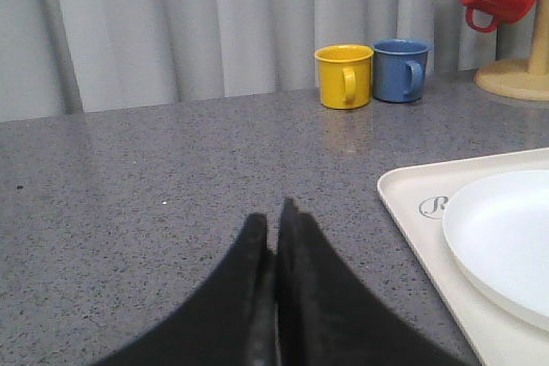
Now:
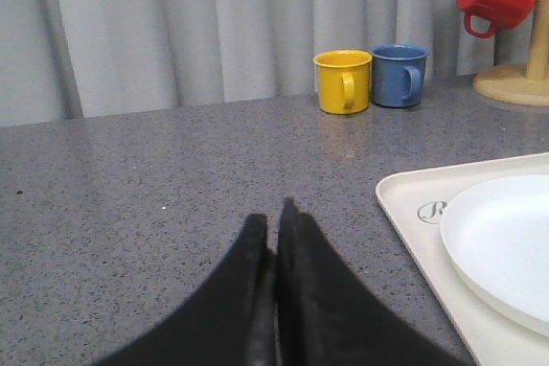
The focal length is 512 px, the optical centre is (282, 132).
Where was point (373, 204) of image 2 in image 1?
[375, 199]
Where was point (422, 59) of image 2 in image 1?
[424, 53]
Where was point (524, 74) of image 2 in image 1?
[526, 69]
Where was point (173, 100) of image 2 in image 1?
[173, 95]
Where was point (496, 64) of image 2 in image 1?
[497, 59]
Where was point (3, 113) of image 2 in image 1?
[3, 108]
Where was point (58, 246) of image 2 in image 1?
[58, 241]
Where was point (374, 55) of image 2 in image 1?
[376, 50]
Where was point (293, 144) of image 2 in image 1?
[294, 139]
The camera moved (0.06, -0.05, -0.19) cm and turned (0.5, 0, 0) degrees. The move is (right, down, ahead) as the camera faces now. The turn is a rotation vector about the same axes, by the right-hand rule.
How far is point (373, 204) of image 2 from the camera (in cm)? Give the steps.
Same point in image 1: (375, 199)
Lens distortion: small
Without the rotation = (375, 199) rotated by (-0.5, 0, 0) degrees = (375, 204)
Parallax in x = 375 - 373 = 2 px, too small to triangulate
Depth by eye ≈ 46.5 cm
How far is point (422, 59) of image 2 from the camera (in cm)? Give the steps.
Same point in image 1: (424, 53)
Lens distortion: small
Without the rotation = (424, 53) rotated by (-0.5, 0, 0) degrees = (424, 58)
Parallax in x = 424 - 422 = 2 px, too small to triangulate
Depth by eye ≈ 65.3 cm
